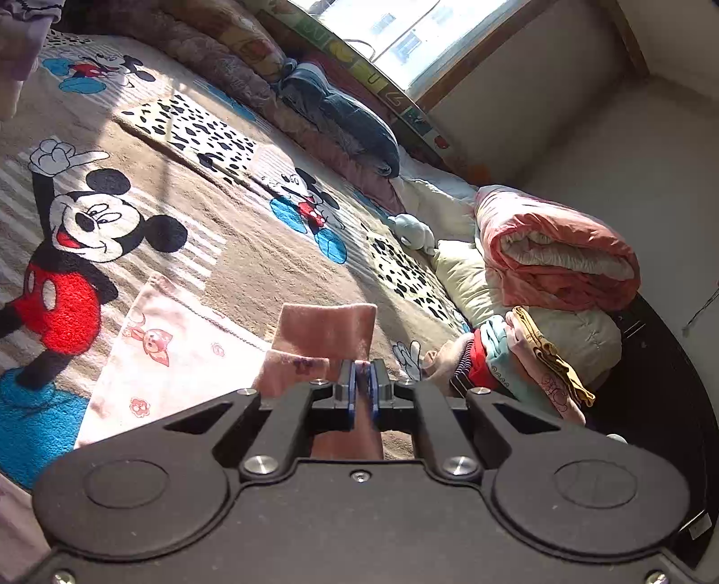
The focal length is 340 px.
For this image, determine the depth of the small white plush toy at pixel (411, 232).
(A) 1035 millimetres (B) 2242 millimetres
A
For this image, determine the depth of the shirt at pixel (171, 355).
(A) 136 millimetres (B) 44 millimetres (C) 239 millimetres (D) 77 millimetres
C
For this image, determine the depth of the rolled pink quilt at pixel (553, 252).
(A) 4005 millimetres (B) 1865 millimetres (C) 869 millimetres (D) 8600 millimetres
C
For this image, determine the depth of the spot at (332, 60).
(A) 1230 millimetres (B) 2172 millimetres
A
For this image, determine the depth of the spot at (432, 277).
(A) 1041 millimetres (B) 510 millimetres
A
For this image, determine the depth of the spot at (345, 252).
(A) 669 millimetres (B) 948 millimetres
A
